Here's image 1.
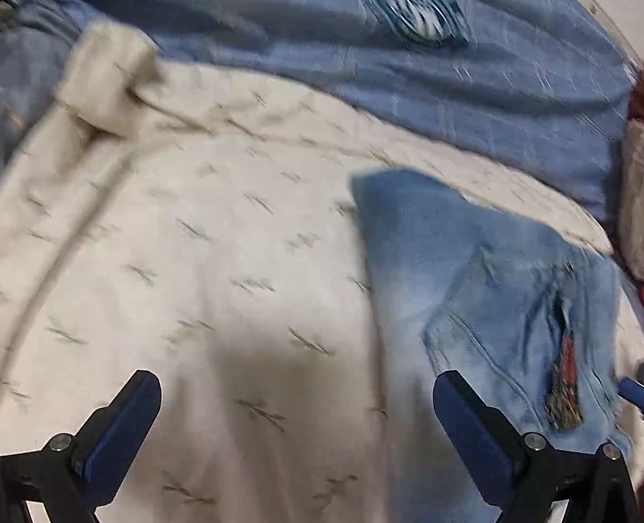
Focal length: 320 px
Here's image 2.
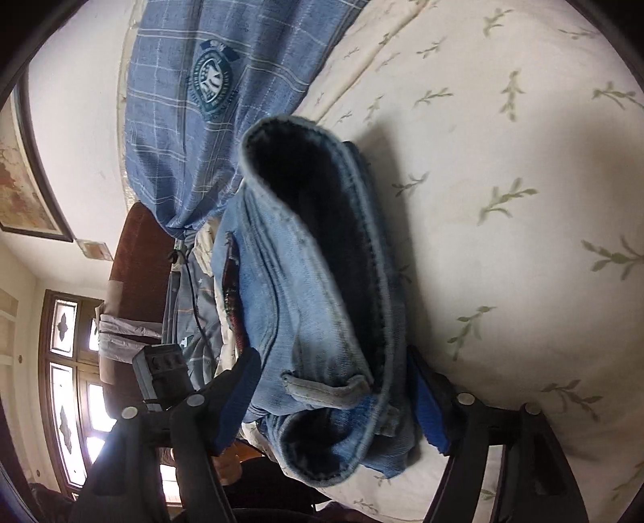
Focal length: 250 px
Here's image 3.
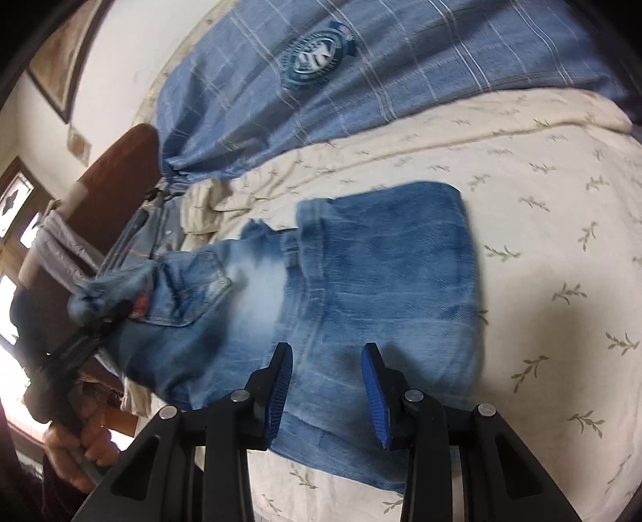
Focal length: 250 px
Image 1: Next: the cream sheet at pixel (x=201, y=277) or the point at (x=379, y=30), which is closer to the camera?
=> cream sheet at pixel (x=201, y=277)
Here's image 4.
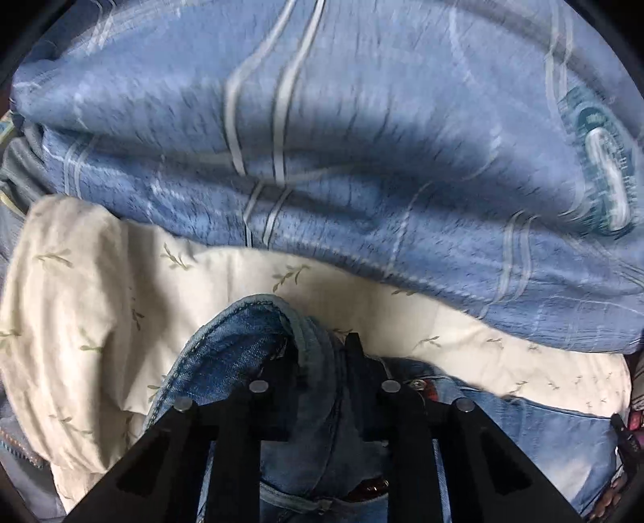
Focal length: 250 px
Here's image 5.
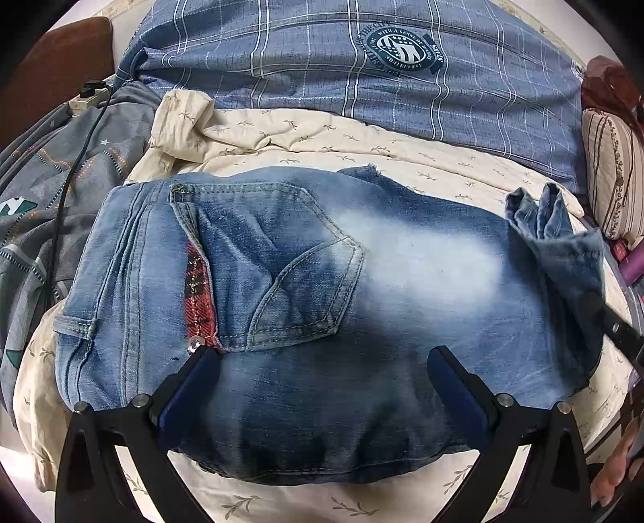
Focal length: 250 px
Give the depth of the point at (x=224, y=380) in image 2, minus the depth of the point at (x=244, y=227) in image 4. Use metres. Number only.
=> -0.031
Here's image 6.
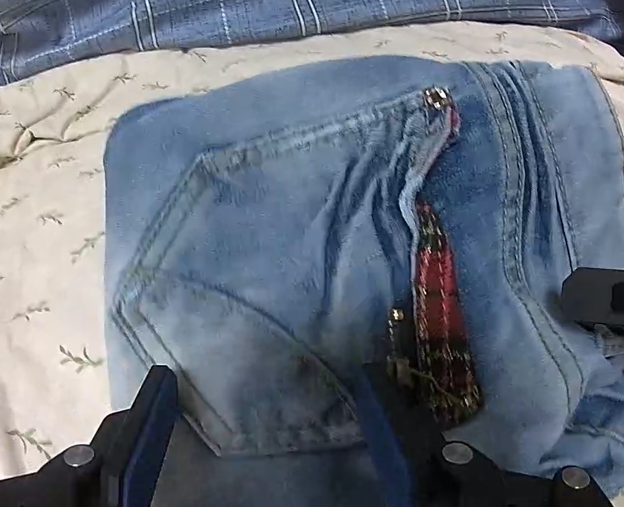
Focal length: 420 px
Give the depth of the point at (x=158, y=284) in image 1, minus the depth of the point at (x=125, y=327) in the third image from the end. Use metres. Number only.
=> 0.073
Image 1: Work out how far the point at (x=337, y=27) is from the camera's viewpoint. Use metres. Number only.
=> 0.307
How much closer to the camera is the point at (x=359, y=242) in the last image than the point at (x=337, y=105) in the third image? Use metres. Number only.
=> 0.190
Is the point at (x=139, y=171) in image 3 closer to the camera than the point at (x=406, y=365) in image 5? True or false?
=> false
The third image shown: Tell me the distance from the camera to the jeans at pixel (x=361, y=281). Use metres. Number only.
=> 0.167
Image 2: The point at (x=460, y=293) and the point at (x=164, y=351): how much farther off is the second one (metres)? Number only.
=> 0.173
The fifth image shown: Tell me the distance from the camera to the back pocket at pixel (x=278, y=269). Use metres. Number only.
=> 0.137
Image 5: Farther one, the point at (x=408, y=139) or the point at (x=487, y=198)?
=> point at (x=408, y=139)
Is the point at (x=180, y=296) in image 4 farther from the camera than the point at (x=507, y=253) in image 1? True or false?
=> false
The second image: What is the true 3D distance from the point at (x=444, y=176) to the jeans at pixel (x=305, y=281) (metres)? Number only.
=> 0.080
